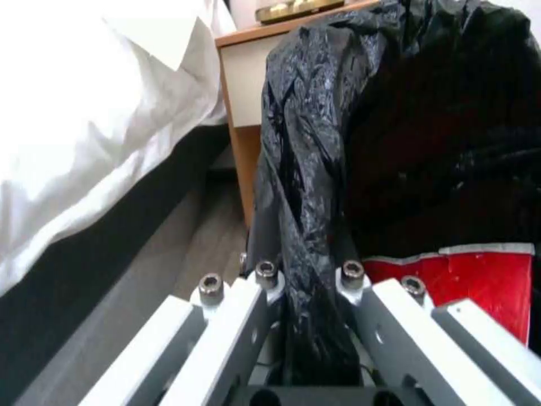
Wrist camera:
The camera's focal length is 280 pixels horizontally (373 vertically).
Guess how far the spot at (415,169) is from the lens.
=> 7.4 inches
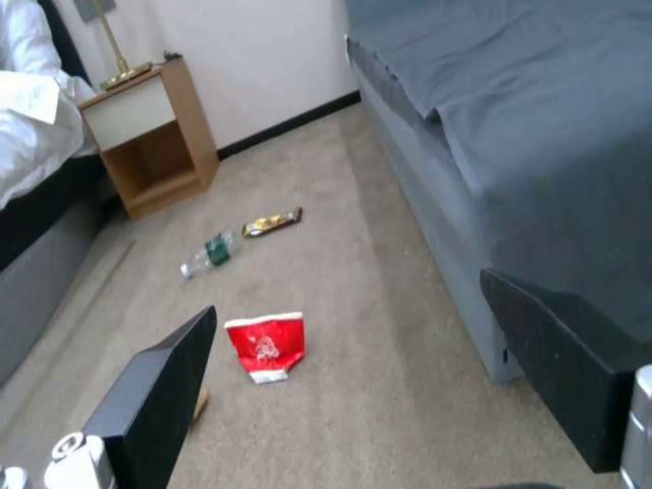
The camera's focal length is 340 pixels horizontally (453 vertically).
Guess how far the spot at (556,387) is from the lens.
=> 3.6 inches
